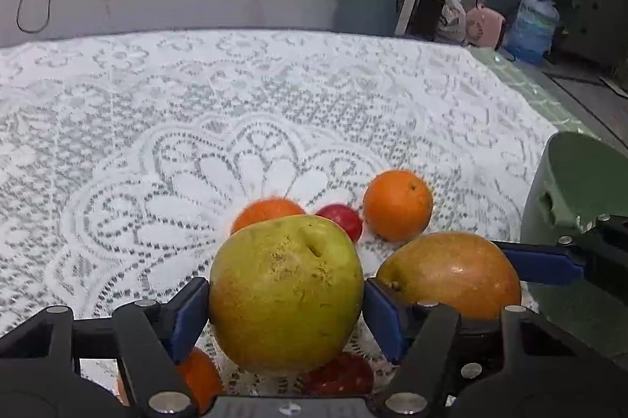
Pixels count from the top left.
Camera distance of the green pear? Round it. 0.12 m
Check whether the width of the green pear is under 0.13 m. yes
